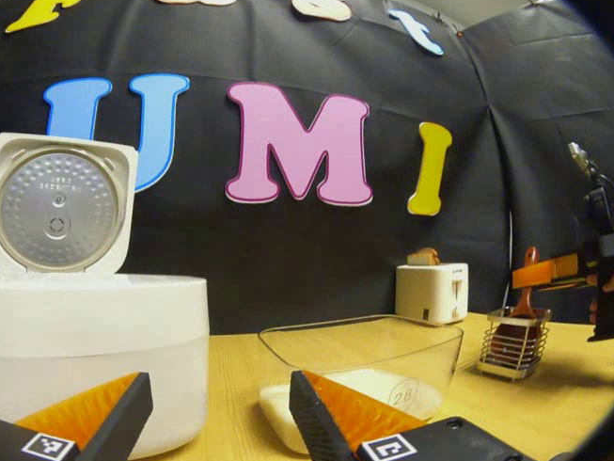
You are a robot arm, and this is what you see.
I'm trying to figure out if point (x=189, y=224) or point (x=423, y=293) is closer to the camera. Which? point (x=189, y=224)
Could you estimate how far point (x=332, y=193) is from the camera in inches? No need to be exact. 27 inches
Taking depth into account, what's the distance between point (x=429, y=166) and point (x=423, y=293) in inches? No need to be exact. 15 inches
Depth to point (x=429, y=166), please. Report lengths in inches. No need to be exact. 31 inches
How far into the scene is point (x=467, y=142), counting from the camera in inches? No need to be exact. 32 inches
